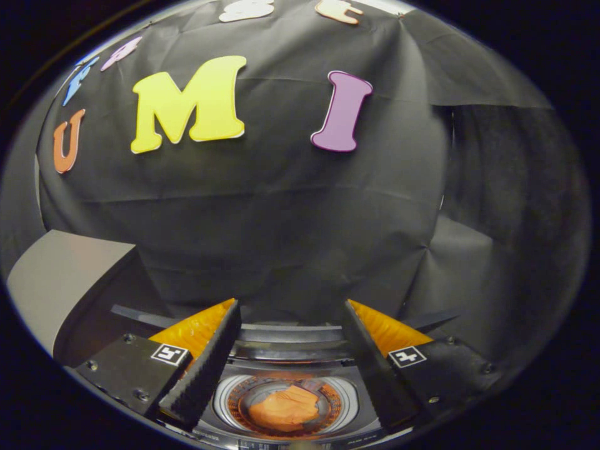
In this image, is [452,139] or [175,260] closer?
[452,139]

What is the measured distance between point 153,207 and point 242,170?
0.322 meters

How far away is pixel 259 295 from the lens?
791 mm

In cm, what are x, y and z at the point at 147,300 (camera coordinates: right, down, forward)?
(-24.0, 13.7, 22.5)

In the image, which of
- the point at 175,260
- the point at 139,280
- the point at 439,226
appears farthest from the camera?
the point at 175,260

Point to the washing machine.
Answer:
(292, 350)

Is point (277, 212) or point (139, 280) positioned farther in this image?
point (277, 212)

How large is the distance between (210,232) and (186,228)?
0.278ft

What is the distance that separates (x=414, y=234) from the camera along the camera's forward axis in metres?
0.556

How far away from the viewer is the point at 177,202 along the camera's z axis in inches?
20.44

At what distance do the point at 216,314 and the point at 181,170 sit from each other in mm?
509

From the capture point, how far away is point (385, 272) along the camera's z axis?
0.653 m

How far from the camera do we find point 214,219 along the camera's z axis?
0.574 metres

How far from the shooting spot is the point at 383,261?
64.7cm

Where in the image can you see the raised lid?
[63,281]

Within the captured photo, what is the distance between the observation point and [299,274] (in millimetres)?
757

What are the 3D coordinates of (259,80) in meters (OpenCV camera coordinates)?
(-0.102, -0.433, 0.378)

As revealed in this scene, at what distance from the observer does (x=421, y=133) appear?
455 millimetres

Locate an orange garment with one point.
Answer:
(284, 407)

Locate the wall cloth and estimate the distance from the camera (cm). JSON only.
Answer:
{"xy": [279, 219], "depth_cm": 61.8}

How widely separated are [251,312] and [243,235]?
1.609 feet
